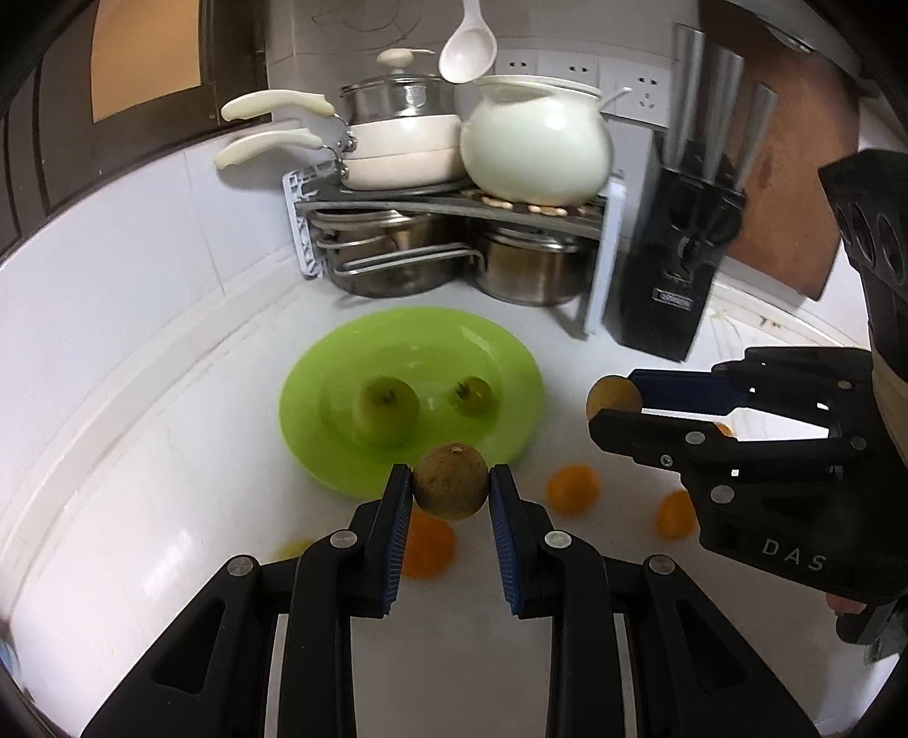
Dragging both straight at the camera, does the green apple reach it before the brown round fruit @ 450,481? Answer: no
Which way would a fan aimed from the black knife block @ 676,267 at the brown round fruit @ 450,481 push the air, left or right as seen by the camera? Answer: left
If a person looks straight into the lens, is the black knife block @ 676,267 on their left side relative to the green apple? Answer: yes
